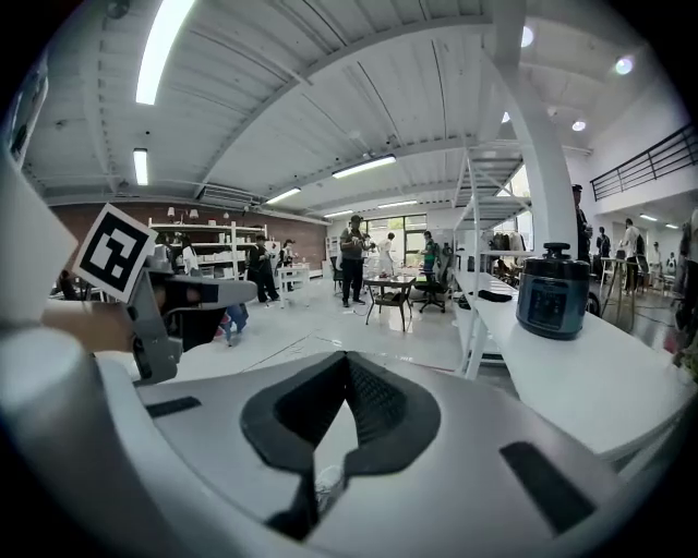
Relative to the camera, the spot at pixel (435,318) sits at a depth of 7.6 ft.
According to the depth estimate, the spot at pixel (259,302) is 11.4 ft from the camera.
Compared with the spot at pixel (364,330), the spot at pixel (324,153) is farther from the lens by 1.6 ft.
